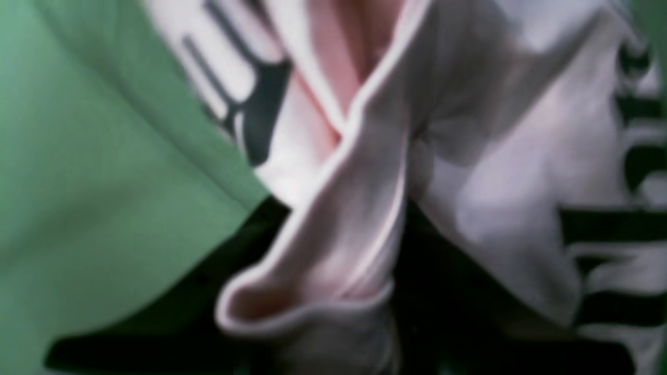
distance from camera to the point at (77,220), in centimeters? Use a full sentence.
The camera sees the point at (77,220) at a depth of 17.2 cm.
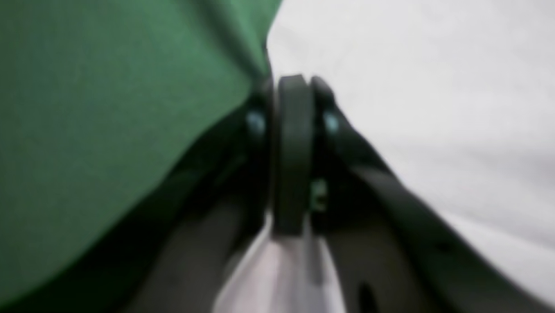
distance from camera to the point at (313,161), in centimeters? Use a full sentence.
The camera sees the point at (313,161) at a depth of 10.1 cm.
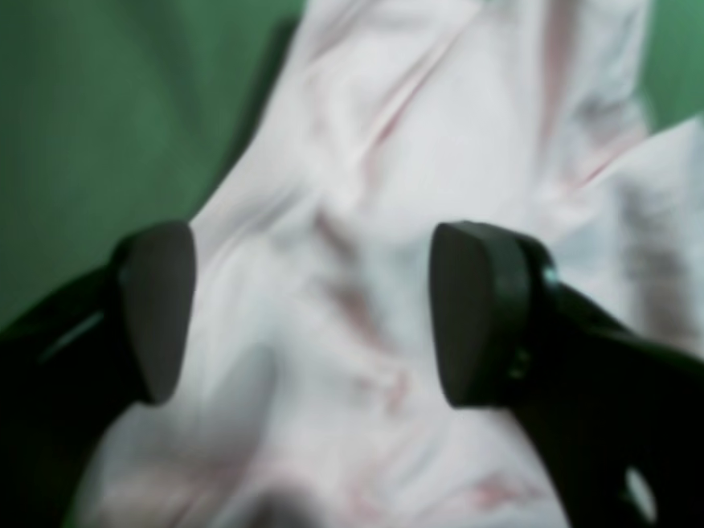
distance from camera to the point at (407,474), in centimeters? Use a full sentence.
The camera sees the point at (407,474) at a depth of 22.3 cm.
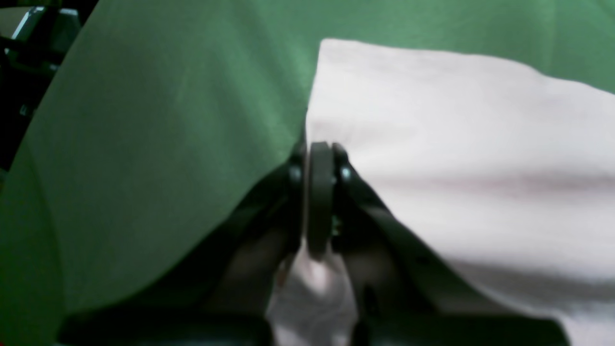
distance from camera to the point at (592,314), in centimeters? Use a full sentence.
The camera sees the point at (592,314) at a depth of 13.2 cm.
